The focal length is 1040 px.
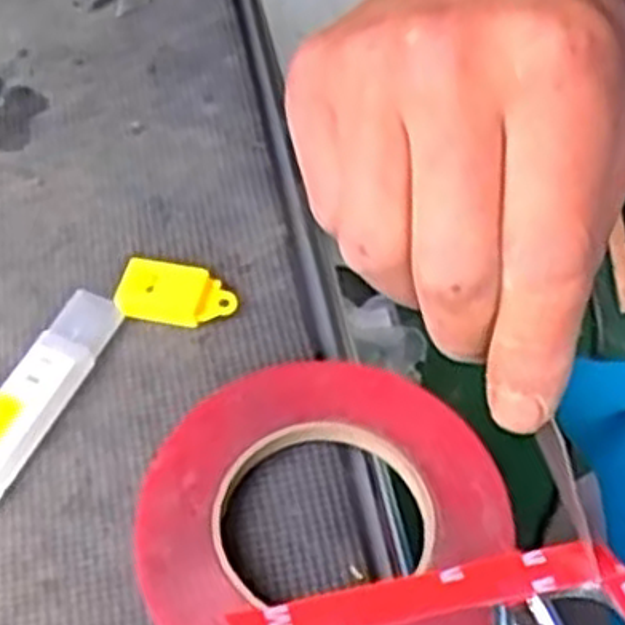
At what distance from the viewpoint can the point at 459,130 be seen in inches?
9.09

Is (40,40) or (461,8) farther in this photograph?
(40,40)

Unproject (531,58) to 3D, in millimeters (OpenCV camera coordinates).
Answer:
(48, -55, 225)

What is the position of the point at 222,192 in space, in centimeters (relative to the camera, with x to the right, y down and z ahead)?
(-4.3, -5.8, 49.8)

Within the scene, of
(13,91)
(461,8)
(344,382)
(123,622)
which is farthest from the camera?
(13,91)

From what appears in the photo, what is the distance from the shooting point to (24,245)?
1.587ft

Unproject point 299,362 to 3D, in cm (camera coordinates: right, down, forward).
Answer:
(-0.5, 2.1, 44.1)

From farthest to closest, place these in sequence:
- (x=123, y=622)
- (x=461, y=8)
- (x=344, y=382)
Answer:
(x=344, y=382)
(x=123, y=622)
(x=461, y=8)

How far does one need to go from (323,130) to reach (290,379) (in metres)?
0.181

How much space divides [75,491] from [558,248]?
249 millimetres

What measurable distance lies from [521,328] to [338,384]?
0.190 m

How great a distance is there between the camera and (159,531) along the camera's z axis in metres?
0.390

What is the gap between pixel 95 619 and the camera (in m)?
0.382

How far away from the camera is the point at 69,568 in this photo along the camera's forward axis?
0.393 meters

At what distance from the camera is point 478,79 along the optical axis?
22.8 cm

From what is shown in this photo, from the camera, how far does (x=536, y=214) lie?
22.9 cm

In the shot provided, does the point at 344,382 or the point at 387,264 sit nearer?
the point at 387,264

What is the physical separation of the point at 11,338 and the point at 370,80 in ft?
0.862

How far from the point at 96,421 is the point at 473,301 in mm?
235

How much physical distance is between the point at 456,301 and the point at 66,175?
12.56 inches

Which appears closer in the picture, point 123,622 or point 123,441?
point 123,622

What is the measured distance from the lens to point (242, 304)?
1.493ft

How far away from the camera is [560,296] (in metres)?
0.232
